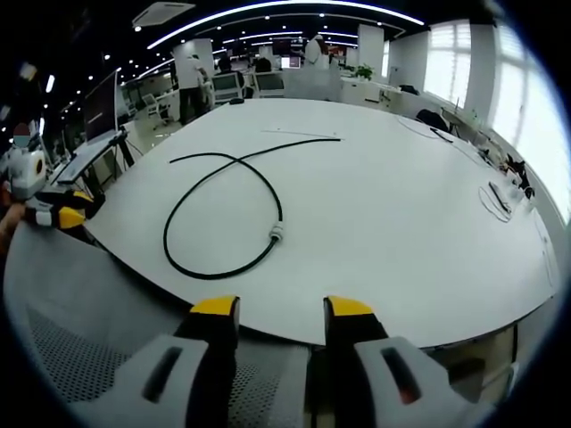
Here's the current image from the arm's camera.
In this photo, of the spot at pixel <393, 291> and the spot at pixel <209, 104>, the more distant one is the spot at pixel <209, 104>.
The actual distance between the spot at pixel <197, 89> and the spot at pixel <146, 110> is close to 1.78 metres.
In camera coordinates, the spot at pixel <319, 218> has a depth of 0.32 metres.
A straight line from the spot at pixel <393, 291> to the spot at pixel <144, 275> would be 0.39 metres long.
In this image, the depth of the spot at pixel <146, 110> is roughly 3.11 metres.
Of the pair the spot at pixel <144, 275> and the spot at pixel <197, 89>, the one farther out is the spot at pixel <197, 89>.
